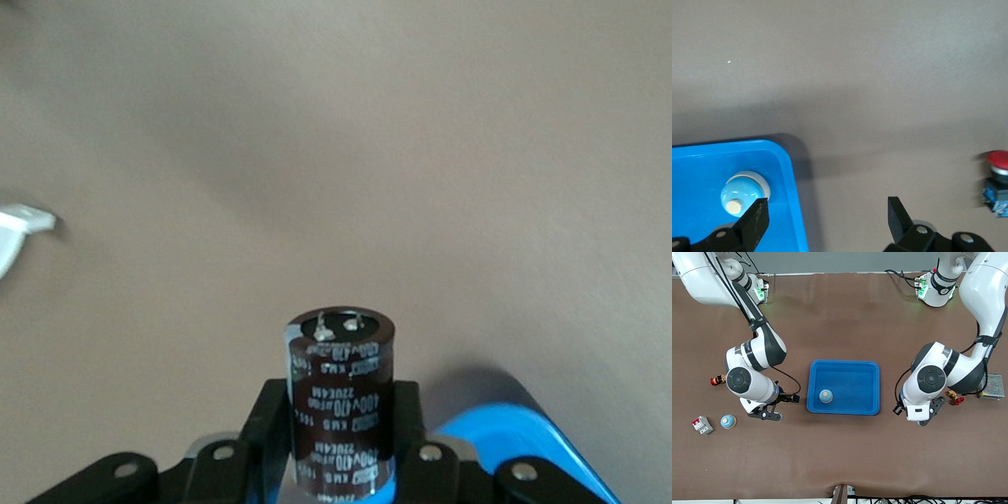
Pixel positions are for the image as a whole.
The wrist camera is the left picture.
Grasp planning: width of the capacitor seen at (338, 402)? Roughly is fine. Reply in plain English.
3 centimeters
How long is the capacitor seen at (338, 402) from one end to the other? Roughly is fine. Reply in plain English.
Somewhere around 5 centimeters.
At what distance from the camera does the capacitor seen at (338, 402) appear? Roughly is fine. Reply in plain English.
Approximately 14 centimeters.
